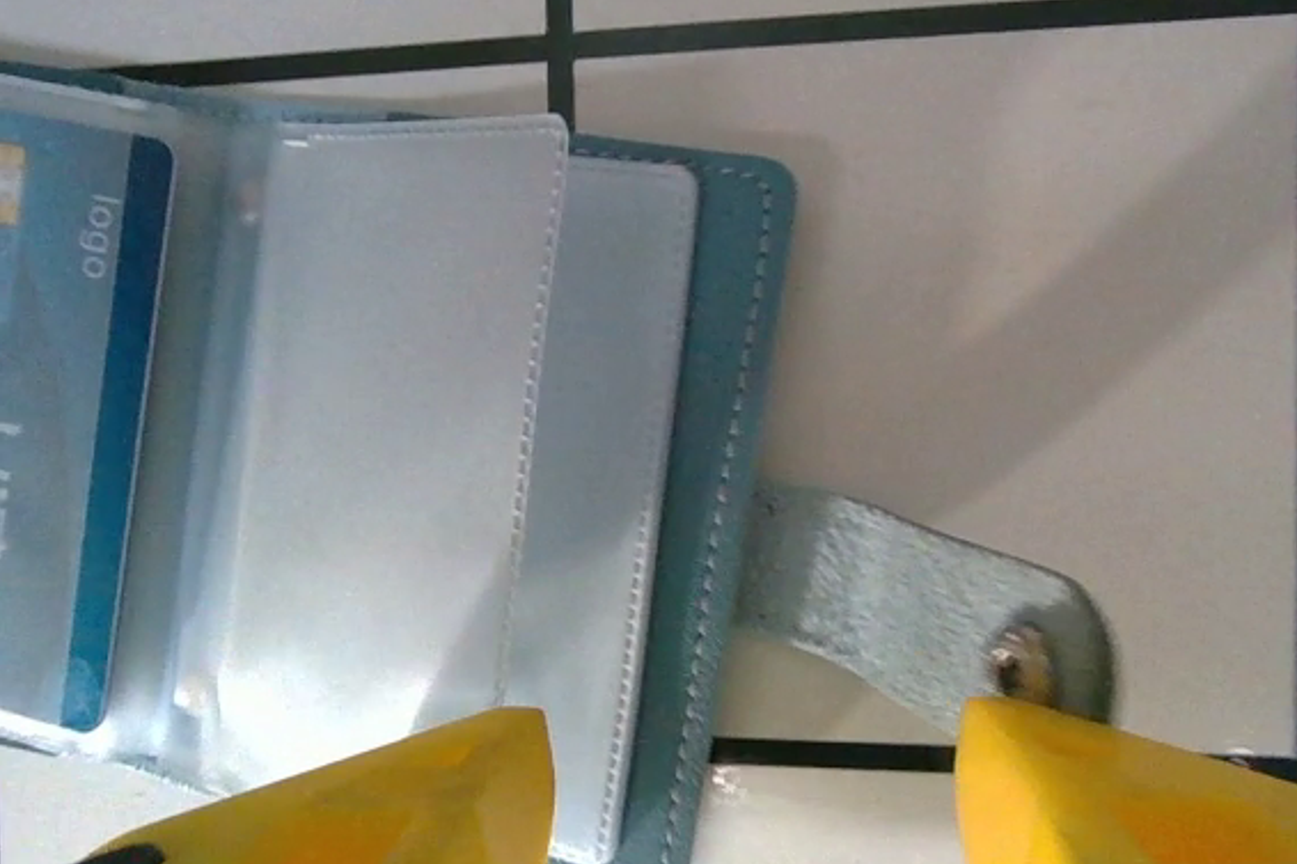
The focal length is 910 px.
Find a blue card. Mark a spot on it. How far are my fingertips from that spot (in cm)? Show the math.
Where the fingertips would meet: pixel (750, 756), depth ≈ 9.3 cm
Blue card: pixel (81, 189), depth ≈ 12.6 cm
Ahead = object depth − fingertip depth = 12.6 − 9.3 = 3.3 cm
Right of the fingertips ≈ -9.3 cm
Down from the fingertips ≈ -6.7 cm
Distance = √(ahead² + right² + down²) = √(3.3² + (-9.3)² + (-6.7)²) = 11.9 cm
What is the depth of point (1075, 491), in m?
0.120
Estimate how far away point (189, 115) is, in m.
0.128
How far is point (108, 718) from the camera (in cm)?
13.3
